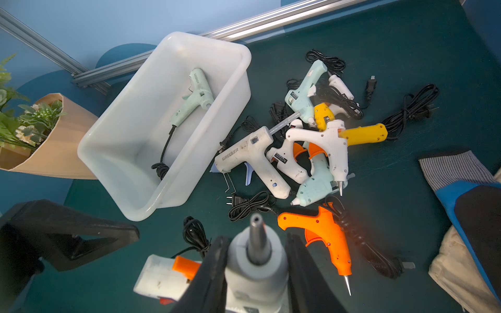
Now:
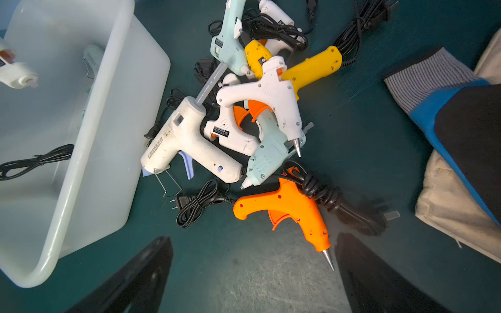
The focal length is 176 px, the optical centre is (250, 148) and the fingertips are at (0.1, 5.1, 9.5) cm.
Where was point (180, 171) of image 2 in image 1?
[238, 177]
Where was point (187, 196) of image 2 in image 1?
[241, 197]
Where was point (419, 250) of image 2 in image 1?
[428, 303]
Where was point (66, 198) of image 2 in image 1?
[174, 170]
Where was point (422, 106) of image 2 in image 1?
[446, 189]
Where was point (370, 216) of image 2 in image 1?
[391, 260]
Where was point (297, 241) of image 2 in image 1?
[323, 262]
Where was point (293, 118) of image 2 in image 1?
[343, 165]
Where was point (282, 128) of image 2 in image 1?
[333, 170]
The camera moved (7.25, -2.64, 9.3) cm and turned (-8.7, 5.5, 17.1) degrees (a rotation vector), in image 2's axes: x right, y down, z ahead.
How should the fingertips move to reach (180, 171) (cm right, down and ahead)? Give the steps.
Match in image 1: (238, 177)
Lens distortion: small
Corrected for the turn = (238, 177) rotated by (8.7, -5.5, -17.1) degrees = (226, 155)
Shift in x = 226 - 180 = 46 px
Pixels from centre = 226 - 250 = -24 px
Depth = (focal length * move right - pixels from centre * move ahead) / shift = (176 * 7.25 - (-24) * 9.3) / 46 = (1276 - (-223.2)) / 46 = 1499.2 / 46 = 32.6 cm
Right of the camera ~ -12.9 cm
Down from the camera ~ 4.0 cm
Offset = (right, down, depth) - fingertips = (-12.9, 4.0, 32.6) - (0.1, 5.1, 9.5) = (-13.0, -1.1, 23.1) cm
If I closed now, would that point be between the fingertips? no
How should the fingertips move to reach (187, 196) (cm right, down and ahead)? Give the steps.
Match in image 1: (241, 197)
Lens distortion: small
Corrected for the turn = (241, 197) rotated by (8.7, -5.5, -17.1) degrees = (235, 173)
Shift in x = 235 - 187 = 48 px
Pixels from centre = 235 - 250 = -15 px
Depth = (focal length * move right - pixels from centre * move ahead) / shift = (176 * 7.25 - (-15) * 9.3) / 48 = (1276 - (-139.5)) / 48 = 1415.5 / 48 = 29.5 cm
Right of the camera ~ -10.6 cm
Down from the camera ~ 7.6 cm
Offset = (right, down, depth) - fingertips = (-10.6, 7.6, 29.5) - (0.1, 5.1, 9.5) = (-10.7, 2.5, 20.0) cm
If I closed now, would that point be between the fingertips? no
